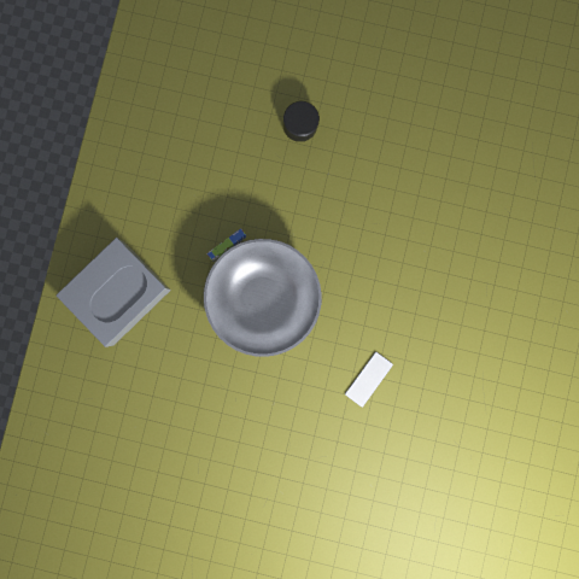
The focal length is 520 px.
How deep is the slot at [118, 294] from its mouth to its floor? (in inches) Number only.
0.2

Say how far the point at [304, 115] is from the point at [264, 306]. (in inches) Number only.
9.4

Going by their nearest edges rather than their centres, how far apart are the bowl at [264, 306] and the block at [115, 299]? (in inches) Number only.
1.8

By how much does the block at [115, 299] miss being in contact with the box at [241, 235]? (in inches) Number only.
2.4

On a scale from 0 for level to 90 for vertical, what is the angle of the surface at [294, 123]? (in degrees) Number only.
1

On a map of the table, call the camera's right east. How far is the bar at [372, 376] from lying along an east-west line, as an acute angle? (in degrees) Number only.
54

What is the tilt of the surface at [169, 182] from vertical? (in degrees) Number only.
90

